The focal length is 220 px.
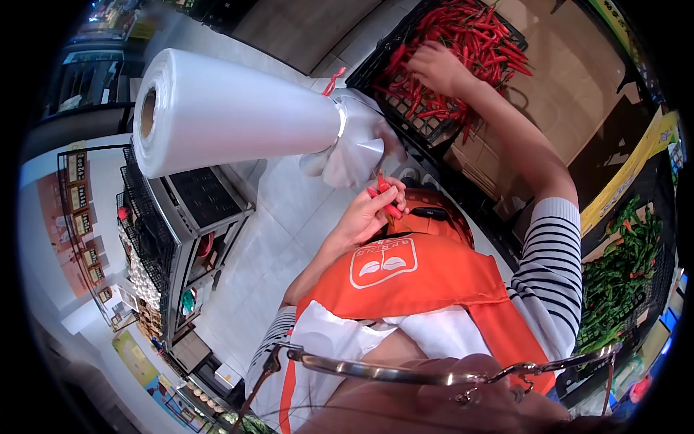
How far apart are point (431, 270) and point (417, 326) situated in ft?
0.251

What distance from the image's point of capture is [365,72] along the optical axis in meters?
0.363

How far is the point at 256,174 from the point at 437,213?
1.559 m

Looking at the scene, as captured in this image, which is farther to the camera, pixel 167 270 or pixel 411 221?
pixel 167 270

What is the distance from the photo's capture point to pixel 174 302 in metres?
1.398

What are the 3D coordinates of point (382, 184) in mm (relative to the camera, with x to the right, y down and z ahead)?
(40, -52, 335)

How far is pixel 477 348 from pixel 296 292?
32.3 centimetres

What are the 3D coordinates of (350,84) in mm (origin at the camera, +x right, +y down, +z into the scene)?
(-10, -258, 370)

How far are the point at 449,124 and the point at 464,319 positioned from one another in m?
0.398

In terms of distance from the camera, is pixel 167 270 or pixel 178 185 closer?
pixel 167 270

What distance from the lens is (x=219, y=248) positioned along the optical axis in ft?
6.382

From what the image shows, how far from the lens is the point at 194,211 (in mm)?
1218

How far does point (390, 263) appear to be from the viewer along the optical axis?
26.3cm

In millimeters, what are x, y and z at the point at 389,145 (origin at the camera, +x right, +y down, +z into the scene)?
(76, -166, 481)

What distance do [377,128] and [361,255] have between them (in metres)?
0.255

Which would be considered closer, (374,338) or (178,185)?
(374,338)

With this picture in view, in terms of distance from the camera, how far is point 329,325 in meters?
0.211

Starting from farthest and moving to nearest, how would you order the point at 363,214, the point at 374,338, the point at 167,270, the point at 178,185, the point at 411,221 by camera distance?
the point at 178,185 > the point at 167,270 > the point at 411,221 > the point at 363,214 > the point at 374,338

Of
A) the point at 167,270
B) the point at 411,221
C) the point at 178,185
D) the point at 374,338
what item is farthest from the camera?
the point at 178,185

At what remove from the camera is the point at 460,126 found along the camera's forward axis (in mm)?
416

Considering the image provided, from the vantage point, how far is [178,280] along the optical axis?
1.194m

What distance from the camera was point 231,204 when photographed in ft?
5.111

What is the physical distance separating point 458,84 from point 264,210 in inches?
65.07
